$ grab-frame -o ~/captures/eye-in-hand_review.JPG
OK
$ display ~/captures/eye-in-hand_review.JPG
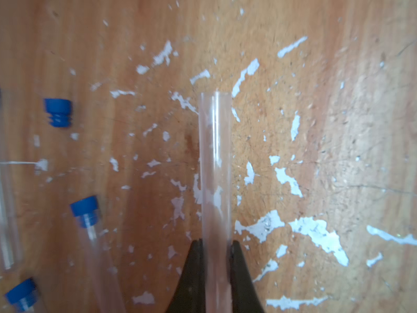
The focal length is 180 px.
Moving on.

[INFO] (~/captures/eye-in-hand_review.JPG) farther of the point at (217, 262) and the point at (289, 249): the point at (289, 249)
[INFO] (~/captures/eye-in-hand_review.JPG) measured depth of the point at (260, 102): 4.4 inches
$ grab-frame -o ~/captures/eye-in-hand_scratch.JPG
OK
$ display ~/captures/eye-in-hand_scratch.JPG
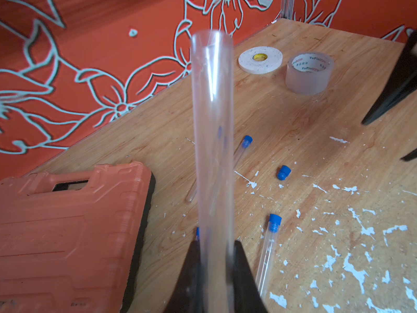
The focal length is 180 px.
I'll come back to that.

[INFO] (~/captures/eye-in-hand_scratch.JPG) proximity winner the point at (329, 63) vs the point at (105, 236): the point at (105, 236)
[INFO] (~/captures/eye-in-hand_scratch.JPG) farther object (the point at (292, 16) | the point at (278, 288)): the point at (292, 16)
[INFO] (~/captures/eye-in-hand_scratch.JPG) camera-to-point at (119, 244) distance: 8.7 inches
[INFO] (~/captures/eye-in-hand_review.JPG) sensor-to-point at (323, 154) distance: 4.0 inches
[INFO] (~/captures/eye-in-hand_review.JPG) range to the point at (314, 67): 4.0 inches
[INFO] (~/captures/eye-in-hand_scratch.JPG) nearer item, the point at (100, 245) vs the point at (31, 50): the point at (100, 245)
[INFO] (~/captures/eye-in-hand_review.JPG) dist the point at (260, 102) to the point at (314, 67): 1.5 inches
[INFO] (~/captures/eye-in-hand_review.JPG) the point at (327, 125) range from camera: 4.0 inches
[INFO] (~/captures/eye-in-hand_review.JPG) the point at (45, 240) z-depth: 6.6 inches
